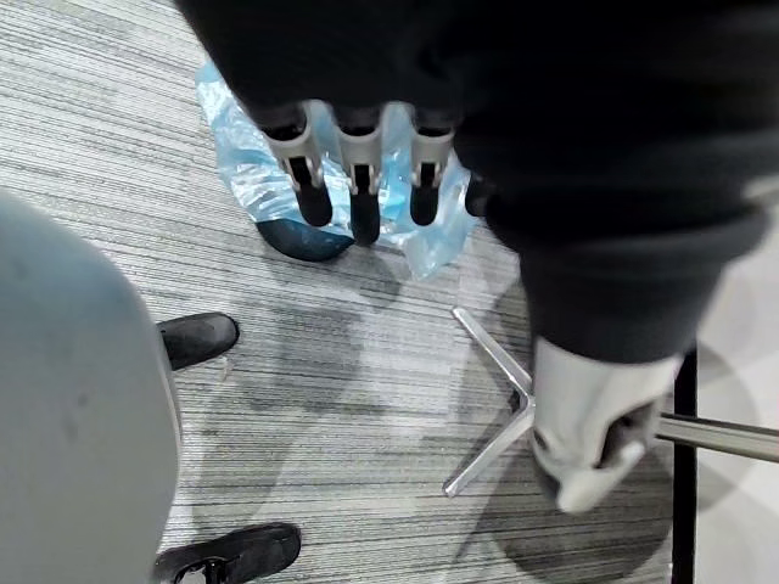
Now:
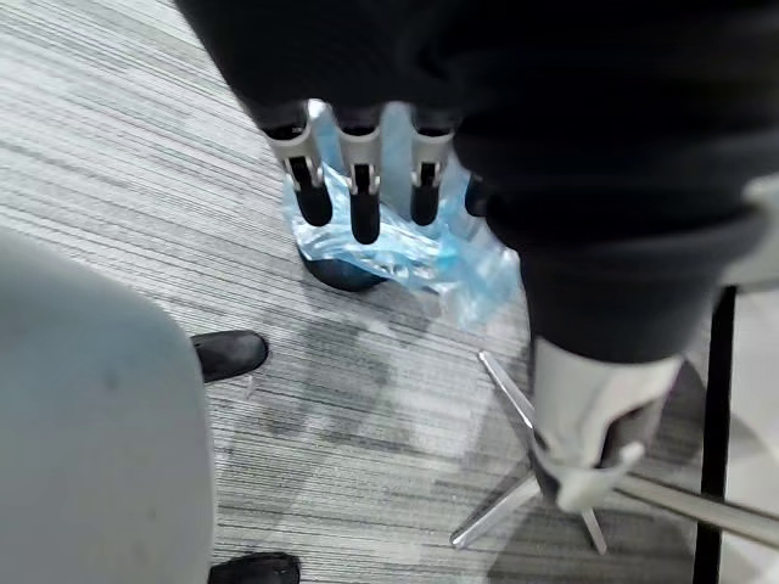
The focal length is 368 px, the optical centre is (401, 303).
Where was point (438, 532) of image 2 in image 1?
[430, 483]
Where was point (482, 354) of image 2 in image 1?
[456, 311]
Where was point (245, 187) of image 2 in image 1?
[188, 164]
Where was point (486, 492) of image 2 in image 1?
[472, 441]
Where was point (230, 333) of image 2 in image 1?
[197, 317]
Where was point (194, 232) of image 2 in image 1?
[141, 217]
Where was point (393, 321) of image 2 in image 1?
[364, 288]
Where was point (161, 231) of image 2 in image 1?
[106, 219]
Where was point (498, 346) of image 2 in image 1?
[471, 301]
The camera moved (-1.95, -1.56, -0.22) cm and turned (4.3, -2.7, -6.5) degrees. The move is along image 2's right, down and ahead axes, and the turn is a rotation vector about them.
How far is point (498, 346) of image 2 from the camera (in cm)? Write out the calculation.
Same point in image 1: (471, 301)
Lens distortion: small
With the camera's turn undone = (471, 301) rotated by (-4.3, 2.7, 6.5) degrees = (488, 338)
Shift in x = 488 - 498 = -10 px
Pixels from centre = 488 - 401 = 87 px
Depth = (focal length * move right - pixels from centre * move ahead) / shift = (368 * (-1.95) - 87 * (-0.22)) / (-10) = (-717.6 - (-19.14)) / (-10) = -698.46 / (-10) = 69.8 cm
